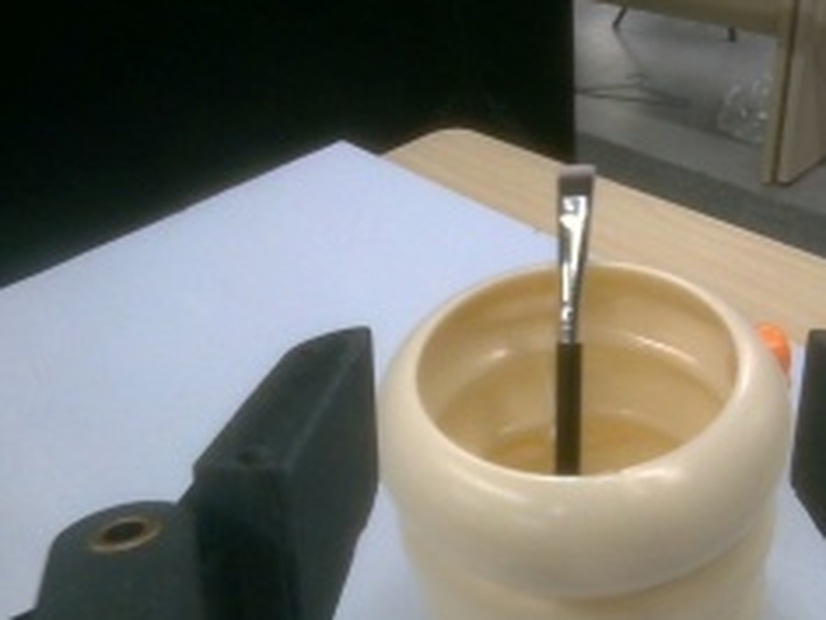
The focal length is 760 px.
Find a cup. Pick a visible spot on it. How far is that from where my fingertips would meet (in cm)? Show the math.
Where the fingertips would meet: pixel (577, 373), depth ≈ 11.2 cm
Cup: pixel (582, 488), depth ≈ 15.8 cm
Forward = object depth − fingertip depth = 15.8 − 11.2 = 4.6 cm
Right of the fingertips ≈ 0.5 cm
Down from the fingertips ≈ 2.7 cm
Total distance = √(forward² + right² + down²) = √(4.6² + 0.5² + 2.7²) = 5.4 cm
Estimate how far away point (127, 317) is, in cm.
39.8
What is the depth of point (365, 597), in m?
0.253
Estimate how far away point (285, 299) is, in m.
0.396
